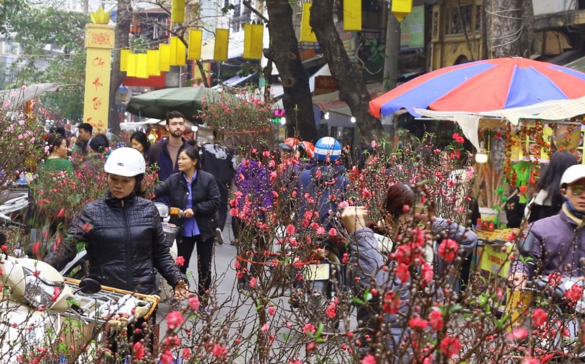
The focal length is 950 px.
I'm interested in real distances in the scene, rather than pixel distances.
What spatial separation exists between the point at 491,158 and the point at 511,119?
1.54 m

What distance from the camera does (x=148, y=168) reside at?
11.7 m

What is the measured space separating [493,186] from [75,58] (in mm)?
34660

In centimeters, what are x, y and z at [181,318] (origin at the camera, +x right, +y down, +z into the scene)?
(-30, 37, 256)

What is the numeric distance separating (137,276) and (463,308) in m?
3.28

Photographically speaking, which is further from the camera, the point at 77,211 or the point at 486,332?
the point at 77,211

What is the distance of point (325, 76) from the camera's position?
23607 mm

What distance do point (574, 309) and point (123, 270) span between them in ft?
8.22

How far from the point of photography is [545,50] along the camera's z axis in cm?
1783

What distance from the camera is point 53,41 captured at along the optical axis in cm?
4142

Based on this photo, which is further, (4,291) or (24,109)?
(24,109)

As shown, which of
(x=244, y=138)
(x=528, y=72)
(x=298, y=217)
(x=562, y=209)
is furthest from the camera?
(x=244, y=138)

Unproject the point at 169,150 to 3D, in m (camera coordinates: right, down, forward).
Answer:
(-1.42, -0.36, 10.95)

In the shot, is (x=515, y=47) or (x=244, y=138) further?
(x=244, y=138)

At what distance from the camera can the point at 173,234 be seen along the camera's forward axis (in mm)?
8365

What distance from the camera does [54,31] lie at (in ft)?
134

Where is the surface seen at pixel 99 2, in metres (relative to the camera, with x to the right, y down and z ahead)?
(-12.43, -11.54, 61.34)

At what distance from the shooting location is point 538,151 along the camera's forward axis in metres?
9.05

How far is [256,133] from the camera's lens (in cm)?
1642

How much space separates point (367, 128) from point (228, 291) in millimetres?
6044

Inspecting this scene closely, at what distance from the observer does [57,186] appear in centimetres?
1021

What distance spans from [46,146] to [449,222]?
1035 cm

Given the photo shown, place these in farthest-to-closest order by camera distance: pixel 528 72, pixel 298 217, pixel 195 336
1. pixel 528 72
2. pixel 298 217
3. pixel 195 336
